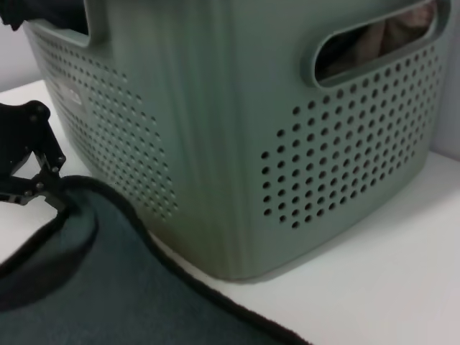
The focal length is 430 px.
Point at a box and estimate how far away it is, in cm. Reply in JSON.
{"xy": [238, 129], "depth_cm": 22.3}
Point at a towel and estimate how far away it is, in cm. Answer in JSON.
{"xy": [93, 287], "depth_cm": 29.5}
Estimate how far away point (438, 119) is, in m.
0.40
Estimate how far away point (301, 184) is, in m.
0.27
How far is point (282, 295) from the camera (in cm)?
28.7
